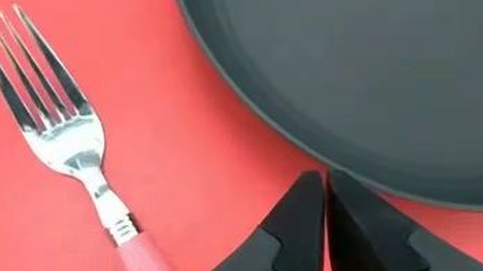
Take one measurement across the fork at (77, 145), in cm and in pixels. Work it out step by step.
True size ≈ 2.5 cm
Edge pixels: (46, 164), (103, 130)
Apparent size = √((103 − 46)² + (164 − 130)²) = 66 px
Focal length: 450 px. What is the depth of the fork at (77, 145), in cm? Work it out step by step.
Distance from the camera = focal length × true size / apparent size = 450 × 2.5 / 66 = 17.0 cm
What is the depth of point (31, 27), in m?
0.19
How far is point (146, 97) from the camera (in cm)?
19.2
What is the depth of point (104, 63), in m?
0.20
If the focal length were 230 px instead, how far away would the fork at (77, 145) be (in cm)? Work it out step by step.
Distance from the camera = focal length × true size / apparent size = 230 × 2.5 / 66 = 8.7 cm
